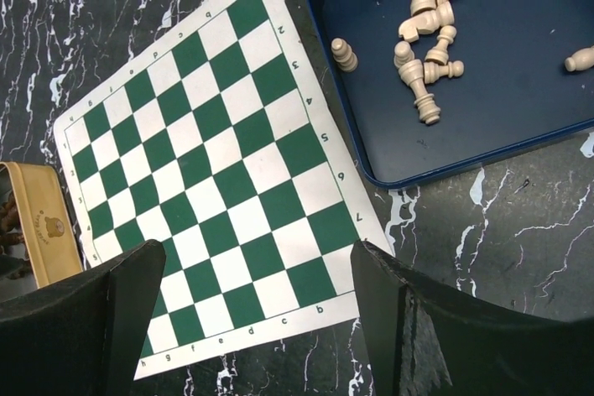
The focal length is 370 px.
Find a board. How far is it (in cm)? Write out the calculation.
Location: (205, 157)
Edge pixels: (152, 45), (273, 339)
Size in the image = √((273 − 152)² + (339 − 45)²) = 318 px
Physical size ≈ 33.3 cm
Depth = focal length × physical size ÷ size in the image = 370 × 33.3 ÷ 318 = 38.7 cm
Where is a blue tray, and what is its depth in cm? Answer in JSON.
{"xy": [518, 104], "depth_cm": 25.5}
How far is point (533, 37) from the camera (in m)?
0.25
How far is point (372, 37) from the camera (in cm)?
29.6
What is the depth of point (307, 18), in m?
0.32
